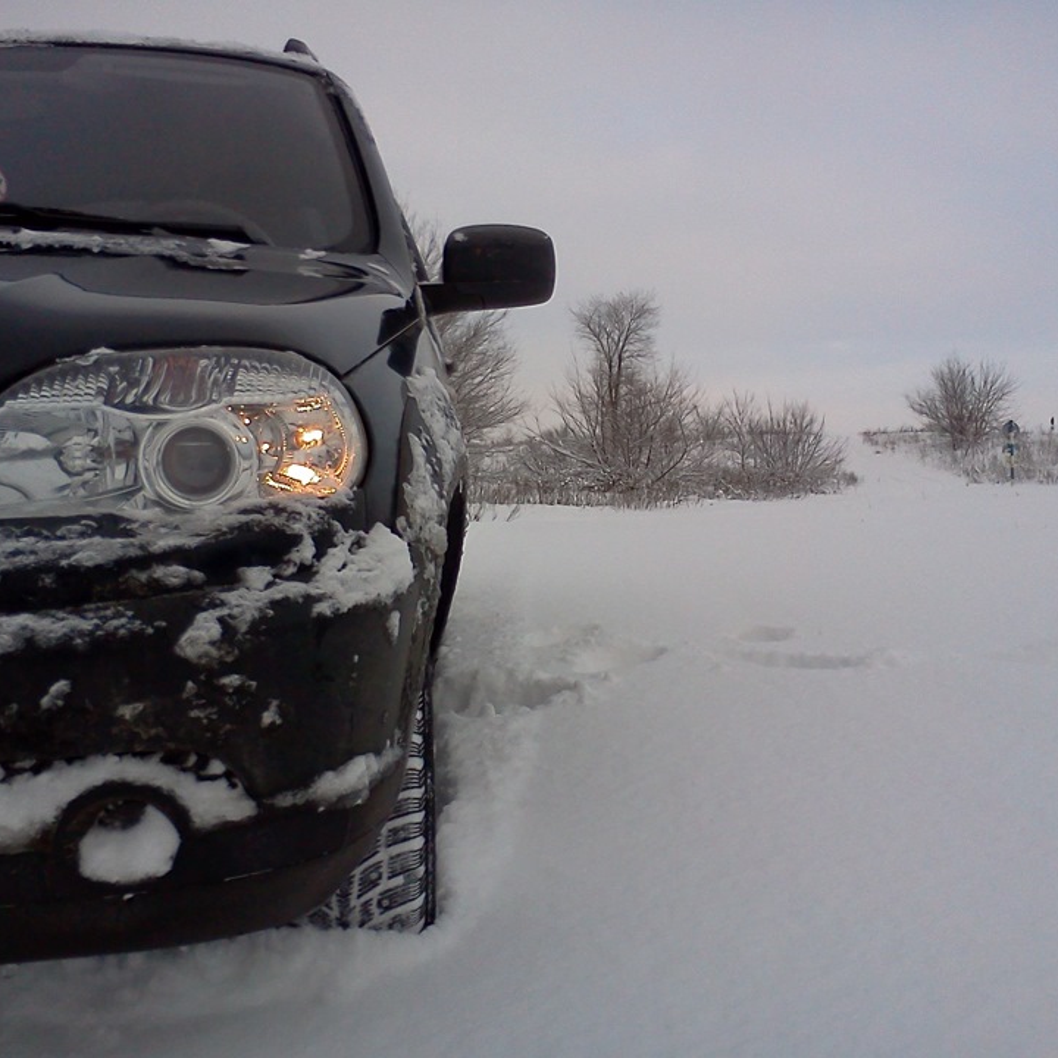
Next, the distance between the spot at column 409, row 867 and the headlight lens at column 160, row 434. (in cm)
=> Roughly 66.0 centimeters.
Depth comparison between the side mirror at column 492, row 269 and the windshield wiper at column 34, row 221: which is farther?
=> The side mirror.
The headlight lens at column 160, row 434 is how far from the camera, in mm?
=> Roughly 995 millimeters.
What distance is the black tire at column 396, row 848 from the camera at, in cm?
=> Roughly 127.8 centimeters.
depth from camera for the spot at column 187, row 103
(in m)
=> Roughly 1.715 meters.
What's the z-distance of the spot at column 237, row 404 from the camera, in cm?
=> Roughly 101.5 centimeters.
